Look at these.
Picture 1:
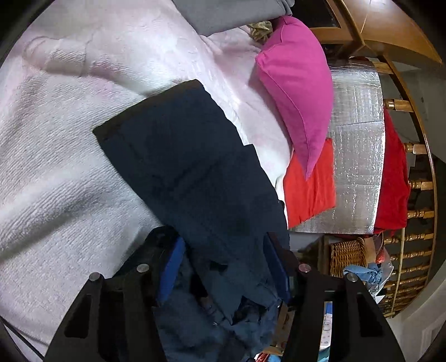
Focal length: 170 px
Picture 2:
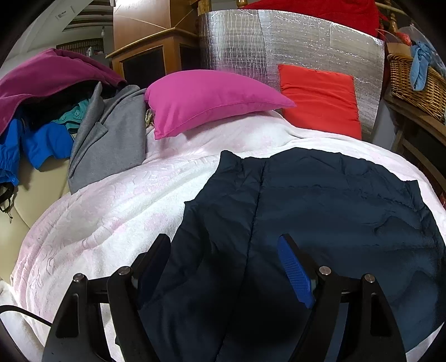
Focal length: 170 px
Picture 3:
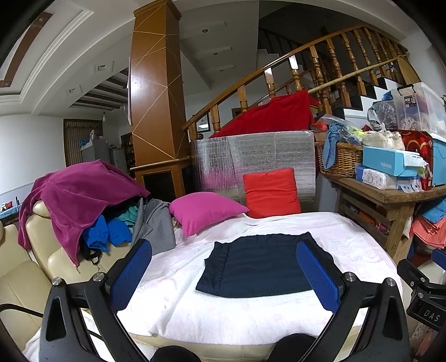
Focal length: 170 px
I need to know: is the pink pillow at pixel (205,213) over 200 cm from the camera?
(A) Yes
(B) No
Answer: B
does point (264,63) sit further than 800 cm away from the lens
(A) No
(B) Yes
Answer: A
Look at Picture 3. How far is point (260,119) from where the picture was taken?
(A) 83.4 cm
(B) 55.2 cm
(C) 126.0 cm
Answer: C
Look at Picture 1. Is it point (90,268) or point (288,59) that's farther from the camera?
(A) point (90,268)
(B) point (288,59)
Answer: B
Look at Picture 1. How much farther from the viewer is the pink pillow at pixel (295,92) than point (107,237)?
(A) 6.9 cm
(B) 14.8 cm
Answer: B
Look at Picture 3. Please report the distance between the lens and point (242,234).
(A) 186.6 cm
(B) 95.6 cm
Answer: B
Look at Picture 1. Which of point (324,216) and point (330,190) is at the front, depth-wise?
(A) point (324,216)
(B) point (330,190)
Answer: B
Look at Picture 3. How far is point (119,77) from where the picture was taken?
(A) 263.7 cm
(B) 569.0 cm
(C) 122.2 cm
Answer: A
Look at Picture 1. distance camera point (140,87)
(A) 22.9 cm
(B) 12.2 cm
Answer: B
